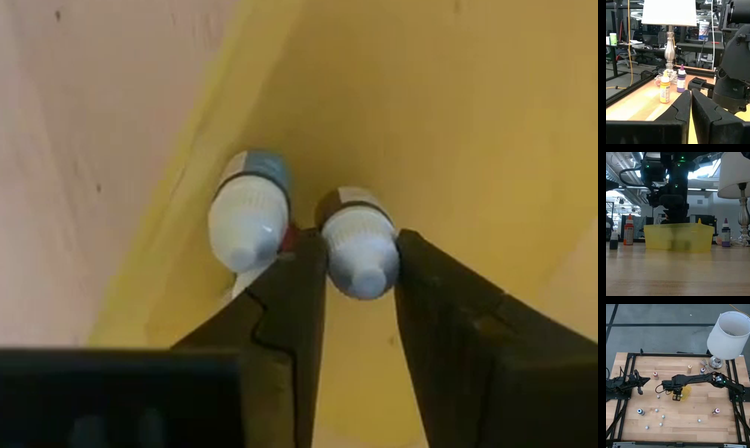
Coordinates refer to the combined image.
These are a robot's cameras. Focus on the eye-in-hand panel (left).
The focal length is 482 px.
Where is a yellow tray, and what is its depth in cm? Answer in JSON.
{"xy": [535, 112], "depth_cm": 13.3}
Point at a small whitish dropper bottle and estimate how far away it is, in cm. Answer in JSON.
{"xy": [356, 242], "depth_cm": 9.9}
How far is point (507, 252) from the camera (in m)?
0.147
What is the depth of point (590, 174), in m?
0.140
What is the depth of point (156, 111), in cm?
12.7
